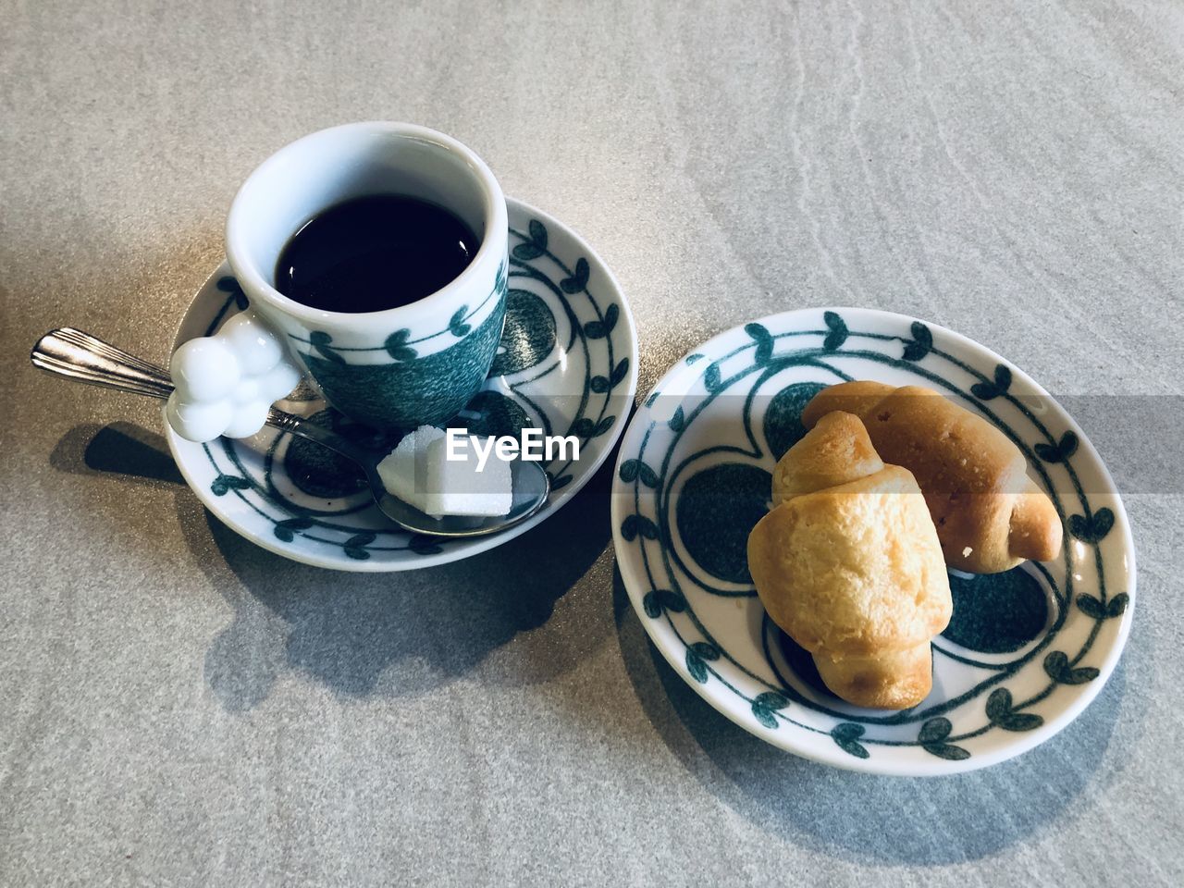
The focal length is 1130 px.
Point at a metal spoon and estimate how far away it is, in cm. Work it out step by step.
Position in the image: (157, 384)
Endpoints: (37, 341), (524, 519)
Size in pixels = √((524 − 37)² + (519 − 341)²) = 519 px
Real size ≈ 12.5 cm
Depth = focal length × real size / size in pixels = 1130 × 12.5 / 519 = 27.2 cm
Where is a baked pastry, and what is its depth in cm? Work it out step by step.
Position in the image: (853, 566)
Endpoints: (815, 426), (893, 709)
Size in pixels = √((893 − 815)² + (709 − 426)²) = 294 px
Real size ≈ 6.2 cm
Depth = focal length × real size / size in pixels = 1130 × 6.2 / 294 = 23.8 cm
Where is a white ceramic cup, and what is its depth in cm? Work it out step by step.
Position in the image: (388, 340)
Endpoints: (321, 131), (444, 421)
Size in pixels = √((444 − 321)² + (421 − 131)²) = 315 px
Real size ≈ 7.1 cm
Depth = focal length × real size / size in pixels = 1130 × 7.1 / 315 = 25.5 cm
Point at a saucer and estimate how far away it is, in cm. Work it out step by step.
Position in the image: (996, 617)
Endpoints: (630, 425), (1110, 673)
Size in pixels = √((1110 − 630)² + (673 − 425)²) = 540 px
Real size ≈ 12.5 cm
Depth = focal length × real size / size in pixels = 1130 × 12.5 / 540 = 26.2 cm
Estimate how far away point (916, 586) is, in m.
0.239
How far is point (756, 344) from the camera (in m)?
0.290
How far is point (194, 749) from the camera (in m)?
0.255
